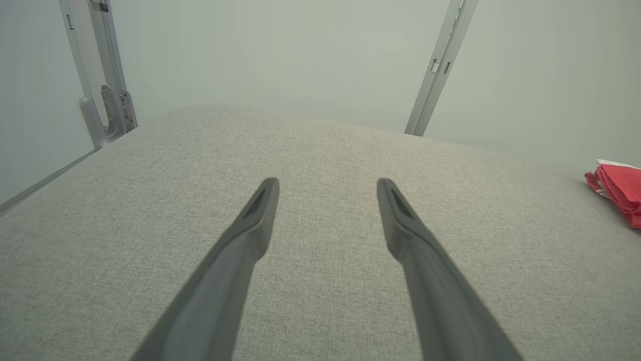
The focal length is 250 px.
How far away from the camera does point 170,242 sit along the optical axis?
0.202 metres

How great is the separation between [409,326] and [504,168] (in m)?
0.360

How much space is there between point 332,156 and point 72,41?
0.712 meters

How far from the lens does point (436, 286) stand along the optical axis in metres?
0.066

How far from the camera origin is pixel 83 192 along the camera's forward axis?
231 mm

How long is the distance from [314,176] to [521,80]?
0.784 metres

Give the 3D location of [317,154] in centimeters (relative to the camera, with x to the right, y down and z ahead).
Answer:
(-0.4, -2.7, 34.8)

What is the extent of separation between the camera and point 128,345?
5.79 inches

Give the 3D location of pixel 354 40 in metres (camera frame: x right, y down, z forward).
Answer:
(0.090, -0.359, 0.654)

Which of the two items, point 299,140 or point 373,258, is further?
point 299,140

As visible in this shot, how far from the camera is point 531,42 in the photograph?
25.48 inches

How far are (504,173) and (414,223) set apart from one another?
0.413 metres

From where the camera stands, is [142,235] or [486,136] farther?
[486,136]

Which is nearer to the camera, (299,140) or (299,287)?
(299,287)

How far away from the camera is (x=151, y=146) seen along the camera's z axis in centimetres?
31.3

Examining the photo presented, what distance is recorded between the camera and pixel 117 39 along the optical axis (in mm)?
639

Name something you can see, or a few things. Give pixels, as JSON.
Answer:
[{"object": "garment", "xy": [618, 190]}]

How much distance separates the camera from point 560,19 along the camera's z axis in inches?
23.95
